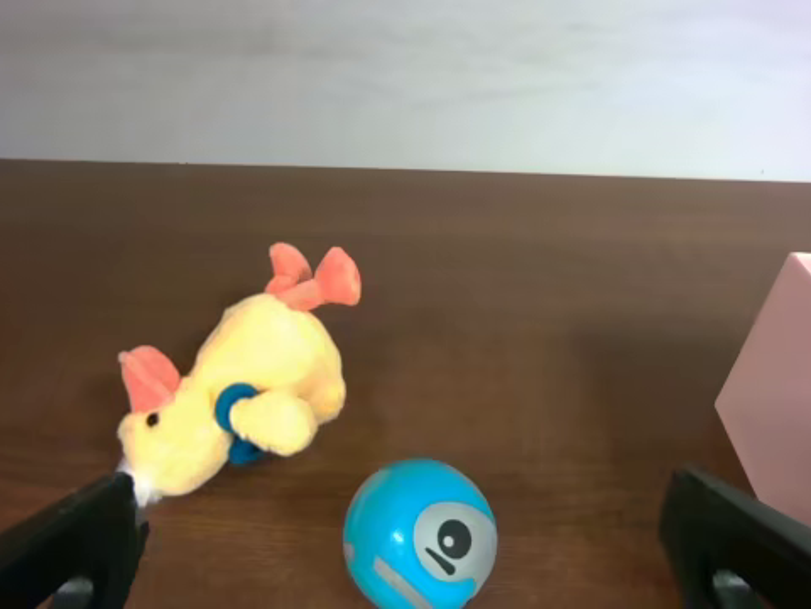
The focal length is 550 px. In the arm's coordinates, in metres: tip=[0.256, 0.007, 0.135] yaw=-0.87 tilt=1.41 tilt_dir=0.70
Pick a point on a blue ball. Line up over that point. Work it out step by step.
Blue ball: pixel (418, 540)
Where the gripper would land: below the image
Offset right in the image ~ 0.007 m
Offset up in the image ~ 0.048 m
Image right, in the arm's axes = (cos(yaw), sin(yaw)) = (cos(-0.87), sin(-0.87)) = (0.645, -0.764)
Image up, in the arm's axes = (-sin(yaw), cos(yaw)) = (0.764, 0.645)
Move = offset right * image right + offset up * image up = 0.007 * (0.645, -0.764) + 0.048 * (0.764, 0.645) = (0.041, 0.026) m
New position = tip + move = (0.256, 0.007) + (0.041, 0.026) = (0.297, 0.033) m
Length of the move = sqrt(0.041**2 + 0.026**2) = 0.049 m
Lined up before the move (within 0.02 m)? 0.049 >= 0.02, so no
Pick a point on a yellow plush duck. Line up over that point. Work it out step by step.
Yellow plush duck: pixel (261, 391)
Where the gripper would land: below the image
Offset right in the image ~ -0.066 m
Offset up in the image ~ 0.131 m
Image right, in the arm's axes = (cos(yaw), sin(yaw)) = (cos(-0.87), sin(-0.87)) = (0.645, -0.764)
Image up, in the arm's axes = (-sin(yaw), cos(yaw)) = (0.764, 0.645)
Move = offset right * image right + offset up * image up = -0.066 * (0.645, -0.764) + 0.131 * (0.764, 0.645) = (0.058, 0.135) m
New position = tip + move = (0.256, 0.007) + (0.058, 0.135) = (0.314, 0.142) m
Length of the move = sqrt(0.058**2 + 0.135**2) = 0.147 m
Lined up before the move (within 0.02 m)? 0.147 >= 0.02, so no
